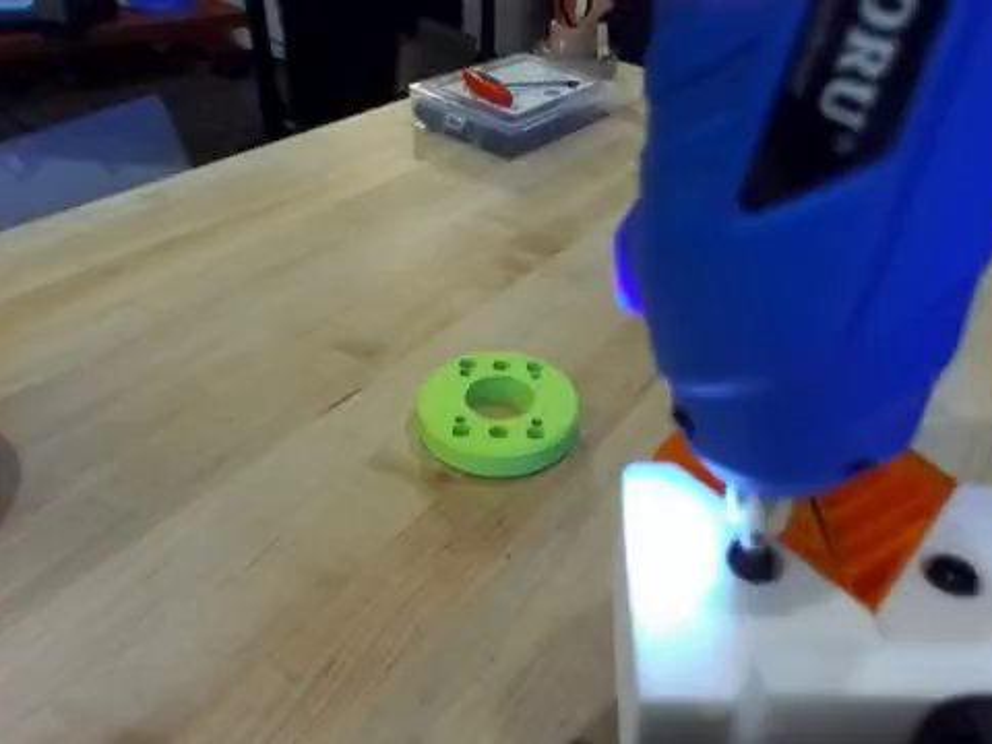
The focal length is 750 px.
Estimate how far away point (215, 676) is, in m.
0.294
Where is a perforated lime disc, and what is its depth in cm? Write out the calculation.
Position in the image: (499, 399)
Edges: (418, 414), (577, 414)
Size in the image = 577 − 418 = 159 px
Actual size ≈ 8.5 cm
Distance from the camera = focal length × actual size / size in the image = 750 × 8.5 / 159 = 40.1 cm
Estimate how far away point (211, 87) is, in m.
3.106
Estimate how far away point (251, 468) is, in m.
0.381
